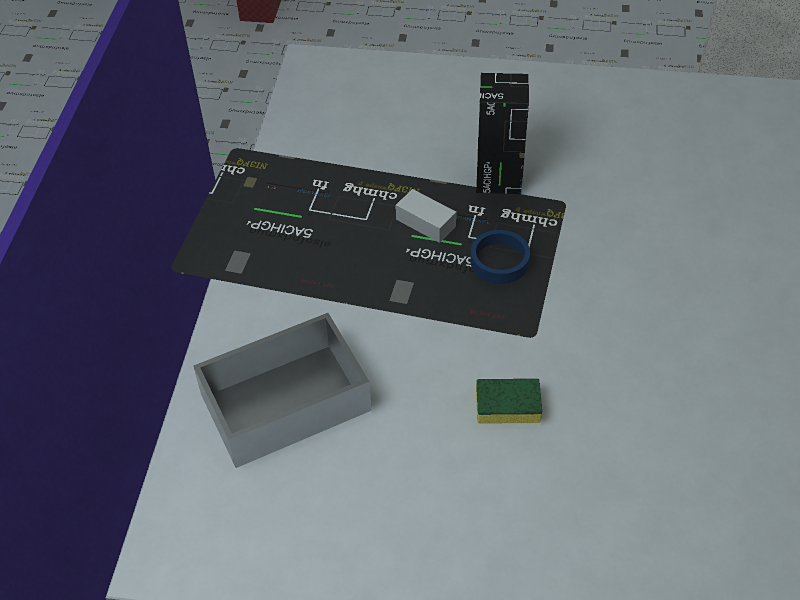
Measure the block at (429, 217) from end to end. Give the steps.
Real span ≈ 9.7 cm
Endpoints: (399, 201), (452, 229)
Span in pixels = sqrt((452 - 399)^2 + (229 - 201)^2) = 60 px
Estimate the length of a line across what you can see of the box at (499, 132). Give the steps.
Real span ≈ 7.3 cm
Endpoints: (478, 132), (525, 134)
Span in pixels = sqrt((525 - 478)^2 + (134 - 132)^2) = 47 px
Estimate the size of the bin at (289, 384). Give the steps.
Real span ≈ 21.1 cm
Endpoints: (212, 418), (354, 357)
Span in pixels = sqrt((354 - 212)^2 + (418 - 357)^2) = 155 px
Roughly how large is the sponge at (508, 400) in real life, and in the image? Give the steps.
Real span ≈ 8.9 cm
Endpoints: (476, 401), (540, 400)
Span in pixels = sqrt((540 - 476)^2 + (401 - 400)^2) = 64 px
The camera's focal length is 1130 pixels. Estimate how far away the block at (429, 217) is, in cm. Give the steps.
Distance from the camera = focal length * real span / span in pixels = 1130 * 9.7 / 60 = 182.7 cm
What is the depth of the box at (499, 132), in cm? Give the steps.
Distance from the camera = focal length * real span / span in pixels = 1130 * 7.3 / 47 = 175.5 cm
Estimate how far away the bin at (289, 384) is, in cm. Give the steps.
Distance from the camera = focal length * real span / span in pixels = 1130 * 21.1 / 155 = 153.8 cm
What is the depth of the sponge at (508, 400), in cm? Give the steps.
Distance from the camera = focal length * real span / span in pixels = 1130 * 8.9 / 64 = 157.1 cm
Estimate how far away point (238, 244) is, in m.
1.797
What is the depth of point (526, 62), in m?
2.074
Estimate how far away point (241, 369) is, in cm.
160.1
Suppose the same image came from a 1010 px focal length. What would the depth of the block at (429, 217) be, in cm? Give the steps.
Distance from the camera = focal length * real span / span in pixels = 1010 * 9.7 / 60 = 163.3 cm
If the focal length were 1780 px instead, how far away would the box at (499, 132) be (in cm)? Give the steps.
Distance from the camera = focal length * real span / span in pixels = 1780 * 7.3 / 47 = 276.5 cm
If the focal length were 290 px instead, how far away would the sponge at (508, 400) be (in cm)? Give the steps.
Distance from the camera = focal length * real span / span in pixels = 290 * 8.9 / 64 = 40.3 cm
